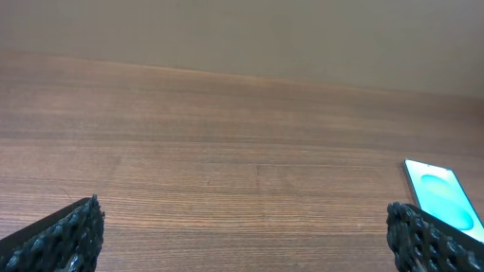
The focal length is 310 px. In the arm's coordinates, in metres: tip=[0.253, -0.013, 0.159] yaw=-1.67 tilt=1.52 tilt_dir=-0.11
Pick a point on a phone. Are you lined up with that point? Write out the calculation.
Phone: pixel (442, 200)
Going straight down, the gripper lands: below the image
Offset right in the image: about 0.262 m
Offset up in the image: about 0.206 m
Image right, in the arm's axes = (cos(yaw), sin(yaw)) = (cos(-1.67), sin(-1.67)) = (-0.099, -0.995)
Image up, in the arm's axes = (-sin(yaw), cos(yaw)) = (0.995, -0.099)
Move = offset right * image right + offset up * image up = 0.262 * (-0.099, -0.995) + 0.206 * (0.995, -0.099) = (0.179, -0.281) m
Goal = tip + move = (0.253, -0.013) + (0.179, -0.281) = (0.432, -0.294) m
Distance to move = sqrt(0.179^2 + (-0.281)^2) = 0.333 m
Lined up (within 0.02 m)? 0.333 >= 0.02, so no
